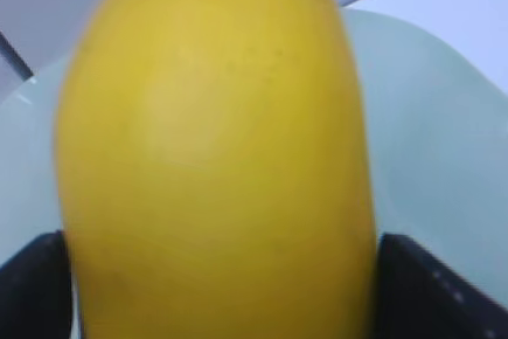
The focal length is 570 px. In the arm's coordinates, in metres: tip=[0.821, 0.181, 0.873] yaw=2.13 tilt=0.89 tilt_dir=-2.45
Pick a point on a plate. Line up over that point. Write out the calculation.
Plate: at (473, 177)
Where the gripper would land: (219, 272)
Error right in the picture ~ 0.070 m
Error up in the picture ~ 0.040 m
Picture right, in the arm's axes = (cos(yaw), sin(yaw)) = (cos(2.13), sin(2.13)) = (-0.531, 0.848)
Picture up, in the arm's axes = (-sin(yaw), cos(yaw)) = (-0.848, -0.531)
Move = error right * picture right + error up * picture up = 0.070 * (-0.531, 0.848) + 0.040 * (-0.848, -0.531) = (-0.071, 0.038) m
Goal = tip + move = (0.821, 0.181) + (-0.071, 0.038) = (0.750, 0.219) m
Distance to move = sqrt((-0.071)**2 + 0.038**2) = 0.081 m
Already lined up (within 0.02 m)? 0.081 >= 0.02, so no
